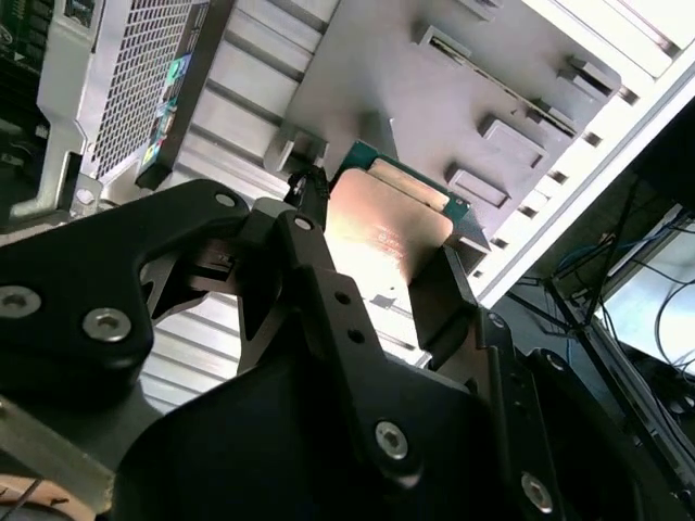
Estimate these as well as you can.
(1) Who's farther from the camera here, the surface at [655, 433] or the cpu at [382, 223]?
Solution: That's the surface at [655, 433].
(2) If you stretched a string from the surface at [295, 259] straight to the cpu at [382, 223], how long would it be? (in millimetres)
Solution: Straight line: 58 millimetres.
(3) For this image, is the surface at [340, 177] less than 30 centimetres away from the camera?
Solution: yes
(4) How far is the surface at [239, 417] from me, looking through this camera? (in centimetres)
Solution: Looks like 6.4 centimetres.
